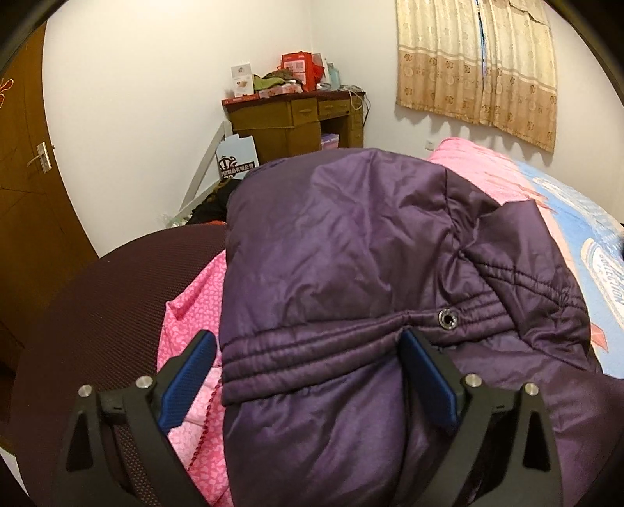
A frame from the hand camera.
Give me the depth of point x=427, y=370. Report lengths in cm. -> 7.5
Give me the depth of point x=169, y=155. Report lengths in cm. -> 119.5
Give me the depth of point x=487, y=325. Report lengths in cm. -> 10.3
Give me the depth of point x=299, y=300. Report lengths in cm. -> 9.8
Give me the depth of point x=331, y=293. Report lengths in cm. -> 10.1
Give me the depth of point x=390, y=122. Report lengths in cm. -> 180.4
